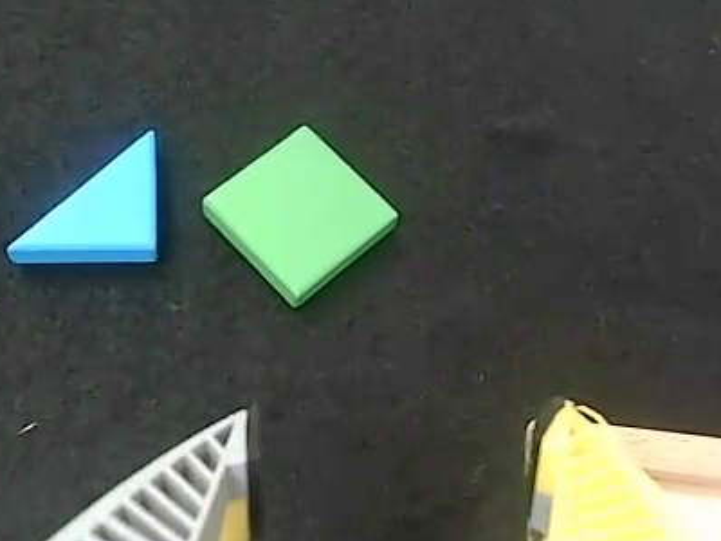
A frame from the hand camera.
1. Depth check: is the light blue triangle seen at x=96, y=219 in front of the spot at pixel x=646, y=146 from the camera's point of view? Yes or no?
yes
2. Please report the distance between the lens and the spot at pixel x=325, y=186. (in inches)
The depth is 8 inches.
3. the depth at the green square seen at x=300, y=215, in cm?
That's 20 centimeters.
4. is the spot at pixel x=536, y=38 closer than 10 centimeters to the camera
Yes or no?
no
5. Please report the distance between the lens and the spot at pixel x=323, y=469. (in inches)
Estimated at 7 inches.
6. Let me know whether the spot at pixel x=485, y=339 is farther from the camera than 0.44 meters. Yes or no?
no
